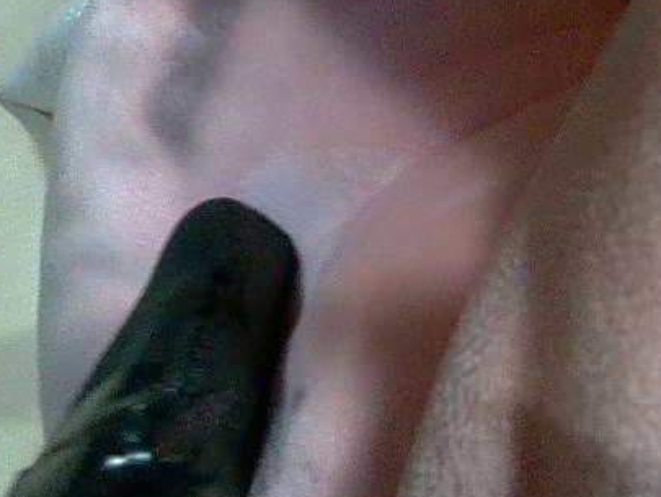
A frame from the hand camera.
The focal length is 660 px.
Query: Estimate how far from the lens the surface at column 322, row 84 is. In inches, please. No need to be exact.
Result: 4
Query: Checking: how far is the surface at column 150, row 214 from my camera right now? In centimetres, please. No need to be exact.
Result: 11
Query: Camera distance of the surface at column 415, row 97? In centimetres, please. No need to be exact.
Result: 9
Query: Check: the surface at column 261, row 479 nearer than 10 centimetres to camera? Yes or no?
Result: Yes
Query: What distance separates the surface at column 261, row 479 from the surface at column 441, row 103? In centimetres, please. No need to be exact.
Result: 5
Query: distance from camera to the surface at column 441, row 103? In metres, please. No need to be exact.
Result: 0.09
